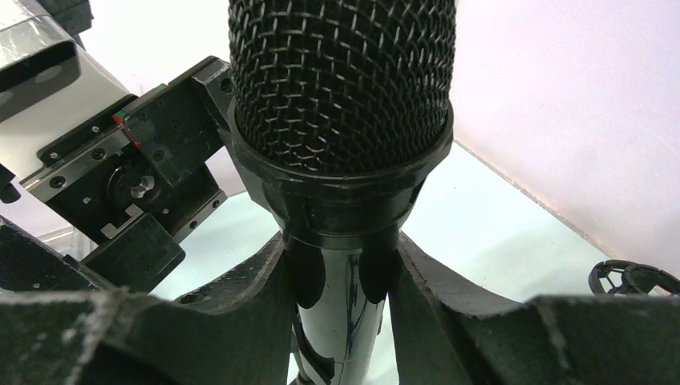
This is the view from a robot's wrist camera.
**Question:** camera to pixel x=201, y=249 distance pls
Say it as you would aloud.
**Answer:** Sixty centimetres

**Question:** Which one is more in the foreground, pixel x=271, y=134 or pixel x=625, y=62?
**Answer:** Pixel x=271, y=134

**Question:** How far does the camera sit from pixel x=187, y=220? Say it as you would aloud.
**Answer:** Twenty-two centimetres

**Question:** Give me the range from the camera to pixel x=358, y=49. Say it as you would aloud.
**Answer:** Six centimetres

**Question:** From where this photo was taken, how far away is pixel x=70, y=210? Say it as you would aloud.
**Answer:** Seventeen centimetres

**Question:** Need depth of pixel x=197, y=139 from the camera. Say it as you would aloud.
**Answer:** Nineteen centimetres

